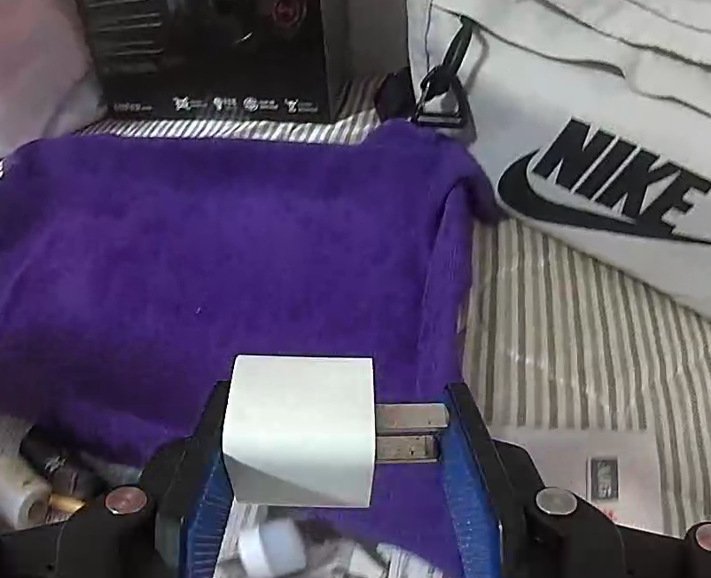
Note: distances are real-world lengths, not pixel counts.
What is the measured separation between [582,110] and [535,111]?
2.6 centimetres

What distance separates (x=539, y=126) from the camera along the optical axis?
10.40 inches

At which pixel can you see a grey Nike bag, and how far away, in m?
(684, 97), 0.218 m

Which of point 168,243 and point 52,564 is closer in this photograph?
point 52,564

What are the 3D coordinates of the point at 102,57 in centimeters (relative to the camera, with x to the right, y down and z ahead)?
(-21.6, -19.6, 39.9)

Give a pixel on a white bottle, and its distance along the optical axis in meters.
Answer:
(10, 484), 0.197 meters

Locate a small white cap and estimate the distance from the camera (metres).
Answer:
(272, 551), 0.190 metres

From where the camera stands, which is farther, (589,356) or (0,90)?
(0,90)

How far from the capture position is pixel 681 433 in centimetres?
22.8

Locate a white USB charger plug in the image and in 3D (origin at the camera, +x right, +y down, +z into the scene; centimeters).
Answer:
(298, 432), at (-1.1, 2.7, 9.9)

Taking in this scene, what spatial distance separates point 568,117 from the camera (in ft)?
0.822

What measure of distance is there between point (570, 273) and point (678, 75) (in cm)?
13.0

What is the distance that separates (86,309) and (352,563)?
8.17 inches

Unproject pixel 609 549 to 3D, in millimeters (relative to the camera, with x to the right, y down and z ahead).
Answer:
(36, 37, 65)

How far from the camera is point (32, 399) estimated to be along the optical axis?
0.797 ft

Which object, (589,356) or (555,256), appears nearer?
(589,356)

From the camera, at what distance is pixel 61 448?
0.229m

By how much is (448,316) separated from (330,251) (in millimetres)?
99

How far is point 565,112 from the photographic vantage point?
0.251 metres

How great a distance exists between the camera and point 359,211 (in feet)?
1.091

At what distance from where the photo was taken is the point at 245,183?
351 millimetres

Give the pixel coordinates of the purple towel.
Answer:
[171,259]
